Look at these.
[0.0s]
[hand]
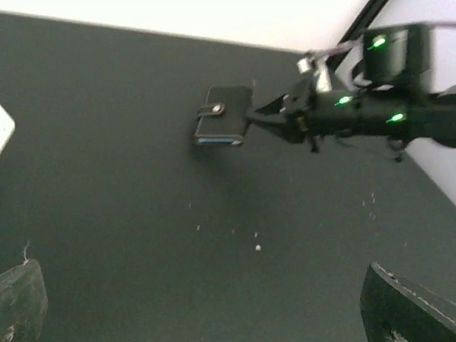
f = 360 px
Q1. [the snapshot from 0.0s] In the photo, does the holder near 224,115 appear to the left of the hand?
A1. No.

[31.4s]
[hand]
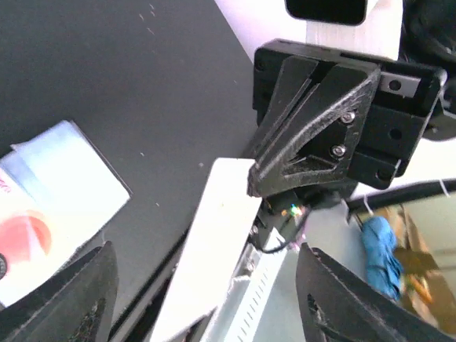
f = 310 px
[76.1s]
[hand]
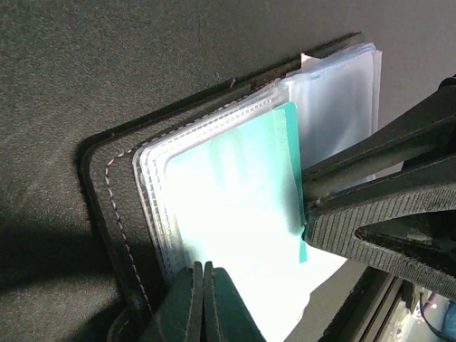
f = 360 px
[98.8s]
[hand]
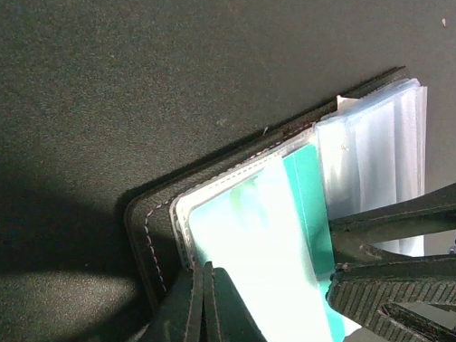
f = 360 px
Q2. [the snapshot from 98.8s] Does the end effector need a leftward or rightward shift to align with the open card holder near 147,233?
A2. Left.

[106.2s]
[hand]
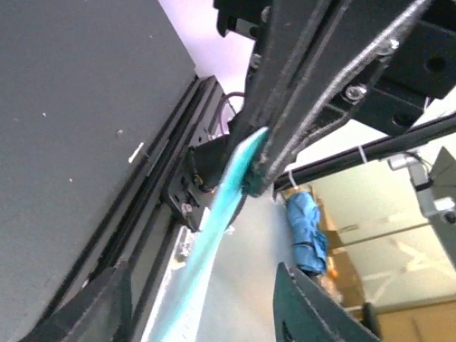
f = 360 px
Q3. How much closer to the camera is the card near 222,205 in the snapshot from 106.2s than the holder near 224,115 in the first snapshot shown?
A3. 42.2 cm.

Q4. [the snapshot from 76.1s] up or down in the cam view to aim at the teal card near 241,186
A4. Up.

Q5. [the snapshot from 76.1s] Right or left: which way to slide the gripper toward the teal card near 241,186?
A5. Right.

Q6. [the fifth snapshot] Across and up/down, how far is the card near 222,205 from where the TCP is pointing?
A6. 0.5 cm right; 1.9 cm up.

